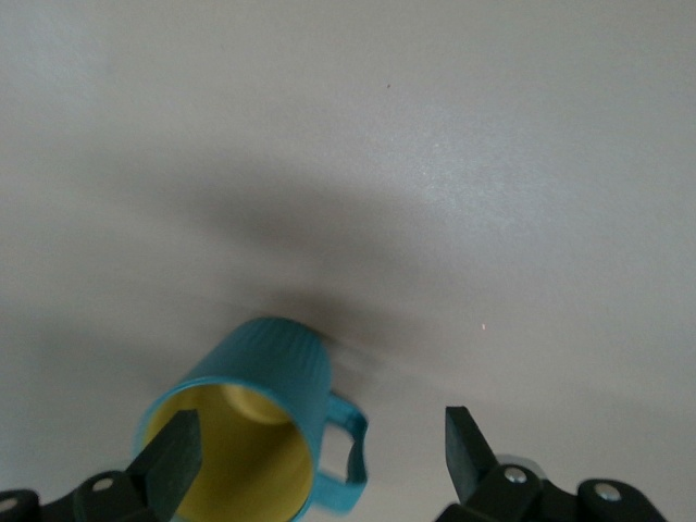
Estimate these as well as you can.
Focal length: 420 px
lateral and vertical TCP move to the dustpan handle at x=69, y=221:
Not in the image
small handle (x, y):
x=350, y=448
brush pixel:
Not in view
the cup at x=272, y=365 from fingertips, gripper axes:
Left: 2.8 centimetres, up: 0.3 centimetres, forward: 4.7 centimetres
